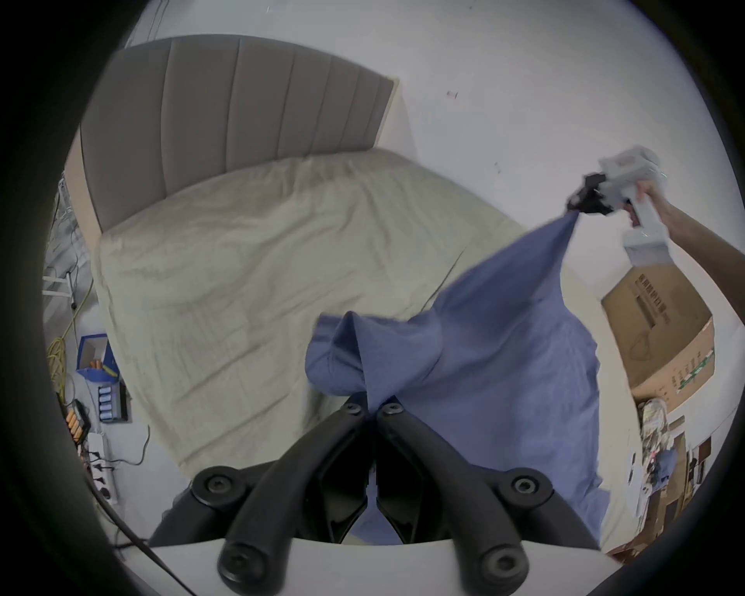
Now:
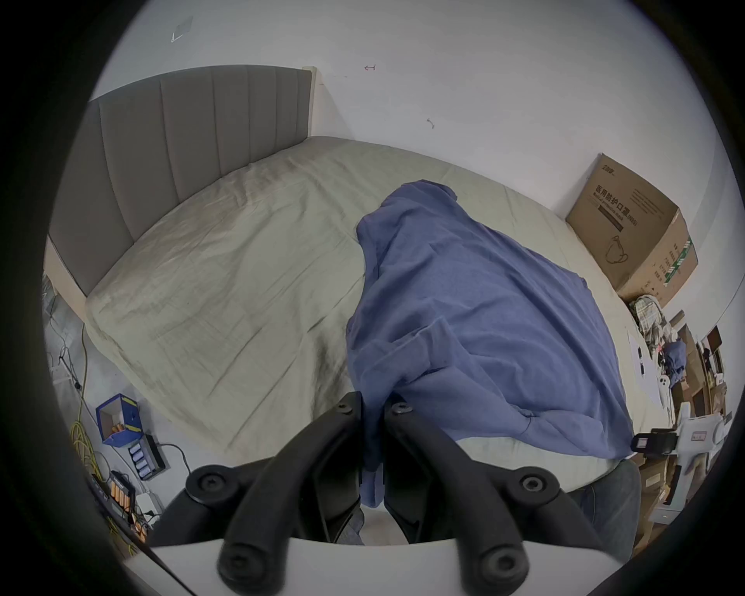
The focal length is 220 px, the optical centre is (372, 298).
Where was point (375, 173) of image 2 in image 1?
[431, 204]
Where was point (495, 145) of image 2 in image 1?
[555, 209]
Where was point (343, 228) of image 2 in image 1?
[384, 255]
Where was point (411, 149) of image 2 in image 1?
[471, 189]
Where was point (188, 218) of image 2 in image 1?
[226, 191]
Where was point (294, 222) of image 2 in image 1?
[334, 233]
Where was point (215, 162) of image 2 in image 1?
[273, 142]
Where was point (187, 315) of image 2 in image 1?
[186, 299]
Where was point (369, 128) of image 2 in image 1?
[436, 156]
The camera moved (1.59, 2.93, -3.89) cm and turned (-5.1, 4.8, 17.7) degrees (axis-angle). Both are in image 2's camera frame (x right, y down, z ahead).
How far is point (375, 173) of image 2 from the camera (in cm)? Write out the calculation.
In image 1: (431, 204)
Lens distortion: too large to triangulate
Estimated depth ≈ 57.8 cm
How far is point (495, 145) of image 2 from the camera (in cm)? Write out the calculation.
In image 1: (555, 209)
Lens distortion: too large to triangulate
Estimated depth ≈ 77.7 cm
